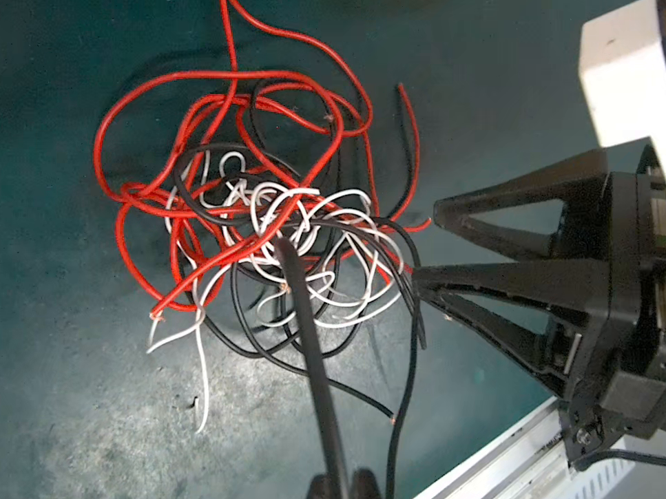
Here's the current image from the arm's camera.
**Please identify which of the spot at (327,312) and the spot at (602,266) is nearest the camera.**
The spot at (602,266), it seems.

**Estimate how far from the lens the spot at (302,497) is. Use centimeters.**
About 30.2 cm from the camera.

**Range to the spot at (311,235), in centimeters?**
Roughly 26.7 cm.

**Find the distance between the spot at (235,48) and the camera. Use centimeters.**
It's roughly 25.8 cm from the lens.

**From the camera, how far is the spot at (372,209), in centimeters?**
30.5 cm, roughly.

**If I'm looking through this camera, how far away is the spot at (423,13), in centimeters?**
Roughly 31.2 cm from the viewpoint.

